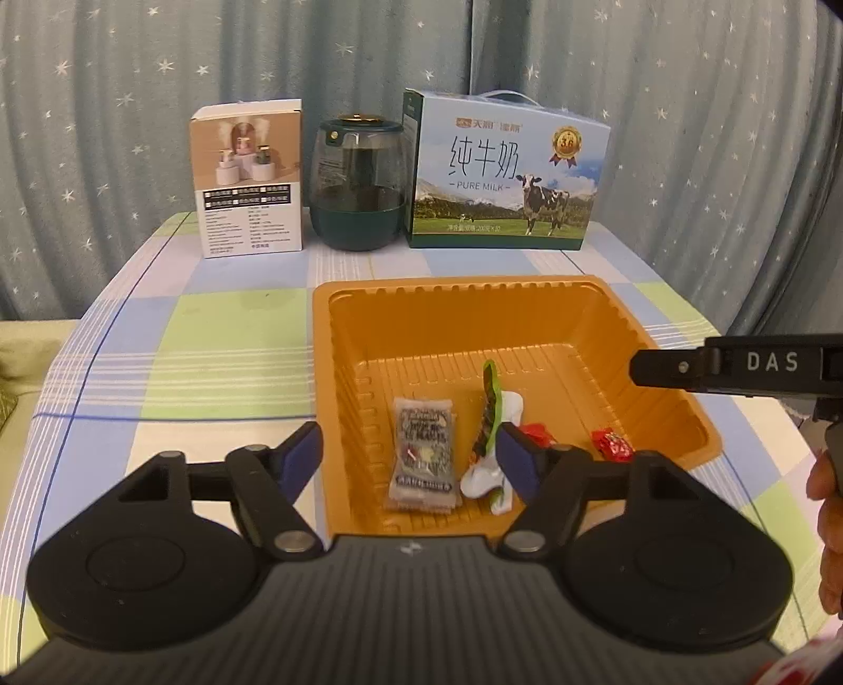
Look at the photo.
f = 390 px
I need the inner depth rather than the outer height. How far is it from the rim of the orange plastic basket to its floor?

6.7 centimetres

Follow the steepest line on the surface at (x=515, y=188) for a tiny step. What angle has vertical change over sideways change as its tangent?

87°

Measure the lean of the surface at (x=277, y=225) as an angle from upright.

3°

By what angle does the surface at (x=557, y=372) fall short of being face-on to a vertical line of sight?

2°

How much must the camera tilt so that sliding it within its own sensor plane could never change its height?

49°

